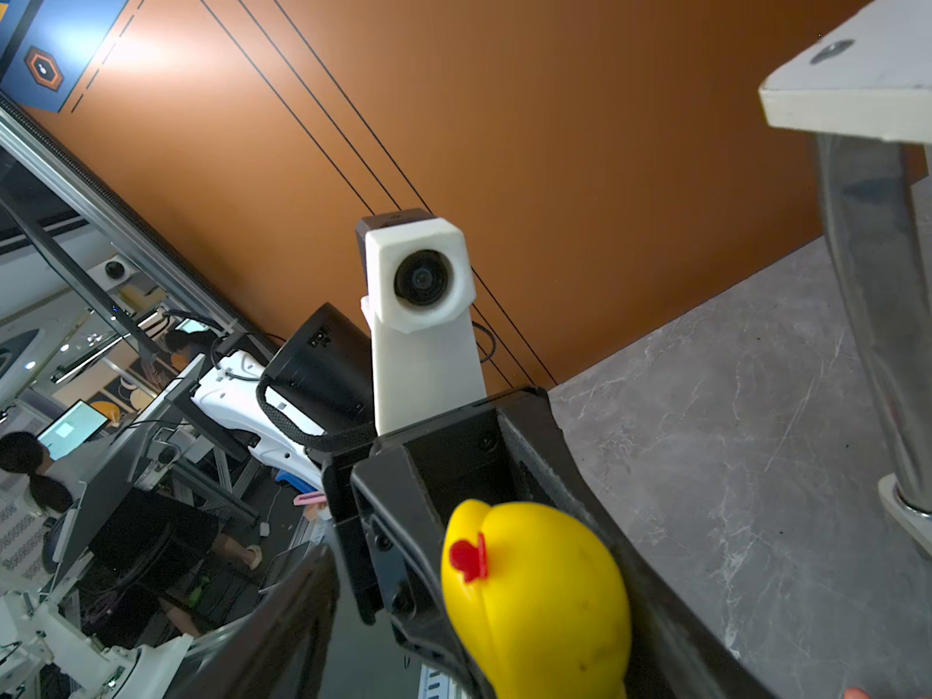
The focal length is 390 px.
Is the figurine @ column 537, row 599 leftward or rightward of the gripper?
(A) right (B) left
(A)
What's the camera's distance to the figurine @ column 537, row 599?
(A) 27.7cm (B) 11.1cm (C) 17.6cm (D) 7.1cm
(D)
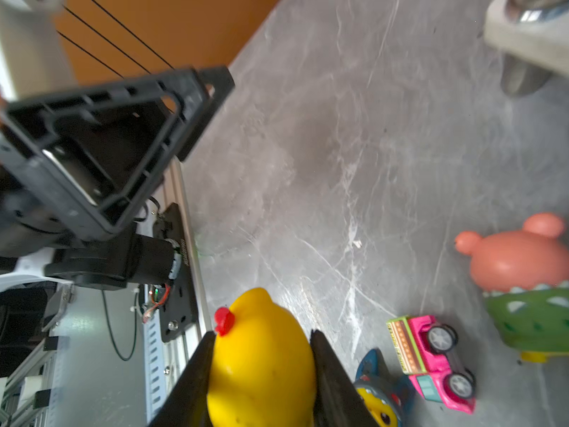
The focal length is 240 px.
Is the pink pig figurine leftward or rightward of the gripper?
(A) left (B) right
(B)
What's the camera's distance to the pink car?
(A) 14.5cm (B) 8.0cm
(A)
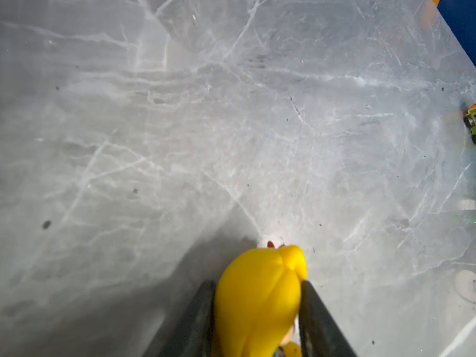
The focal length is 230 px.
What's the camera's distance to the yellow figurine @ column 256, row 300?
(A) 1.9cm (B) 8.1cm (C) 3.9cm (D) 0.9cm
(B)
